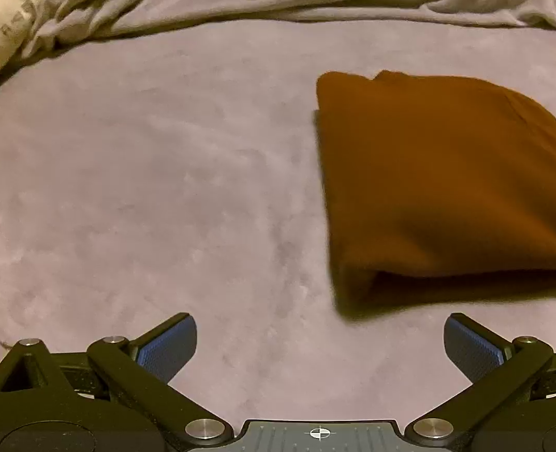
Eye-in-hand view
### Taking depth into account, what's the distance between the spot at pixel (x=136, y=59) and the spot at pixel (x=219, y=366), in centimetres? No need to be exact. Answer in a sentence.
Between the spot at pixel (x=136, y=59) and the spot at pixel (x=219, y=366), the distance is 51 cm.

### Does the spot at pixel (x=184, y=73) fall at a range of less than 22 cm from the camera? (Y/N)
N

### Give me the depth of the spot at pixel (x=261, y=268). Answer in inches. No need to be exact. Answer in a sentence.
The spot at pixel (x=261, y=268) has a depth from the camera of 12 in.

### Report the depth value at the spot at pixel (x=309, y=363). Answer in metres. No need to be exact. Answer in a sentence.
The camera sees the spot at pixel (x=309, y=363) at a depth of 0.24 m.

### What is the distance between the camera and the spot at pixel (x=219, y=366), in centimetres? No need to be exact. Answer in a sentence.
The spot at pixel (x=219, y=366) sits 25 cm from the camera.

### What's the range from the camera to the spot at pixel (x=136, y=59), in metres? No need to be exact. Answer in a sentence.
The spot at pixel (x=136, y=59) has a depth from the camera of 0.55 m.

